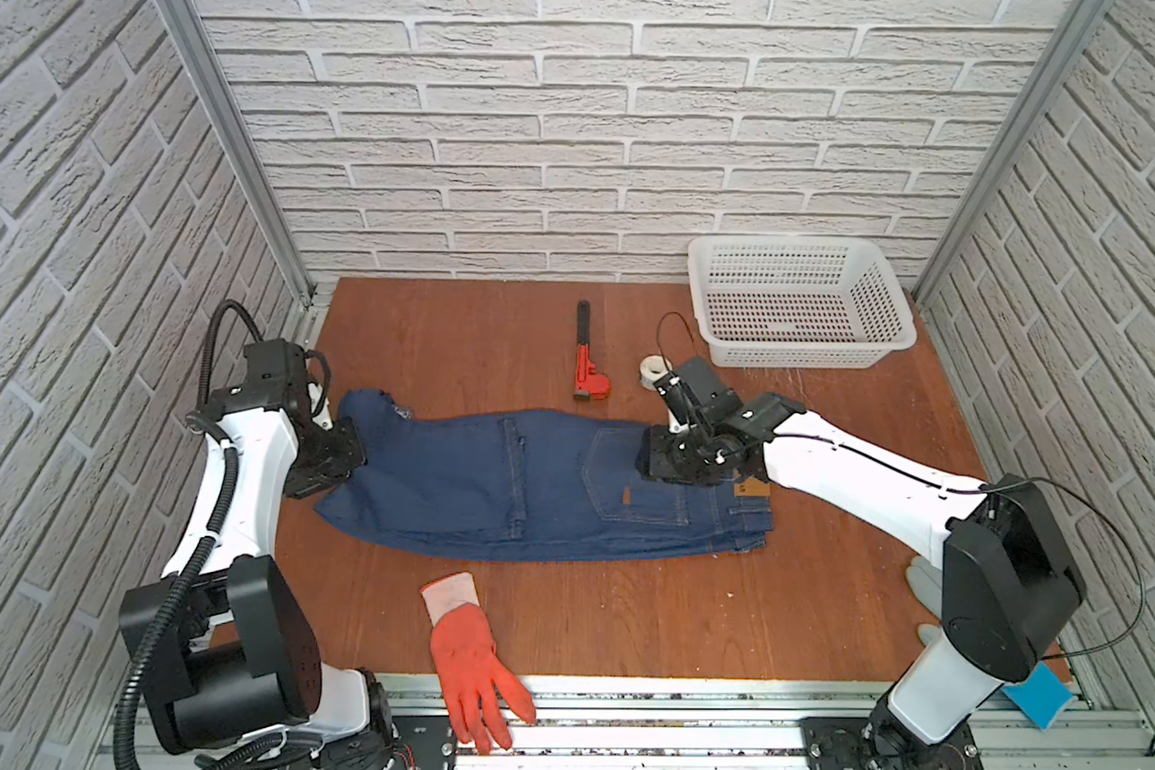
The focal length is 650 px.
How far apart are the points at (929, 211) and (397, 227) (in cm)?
95.3
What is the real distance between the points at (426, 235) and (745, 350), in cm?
60.6
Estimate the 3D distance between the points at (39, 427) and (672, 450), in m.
0.669
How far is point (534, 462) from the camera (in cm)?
99.3
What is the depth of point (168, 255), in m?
0.864
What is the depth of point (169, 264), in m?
0.867
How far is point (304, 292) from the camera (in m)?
1.247
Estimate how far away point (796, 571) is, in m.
0.908
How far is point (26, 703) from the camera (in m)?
0.647
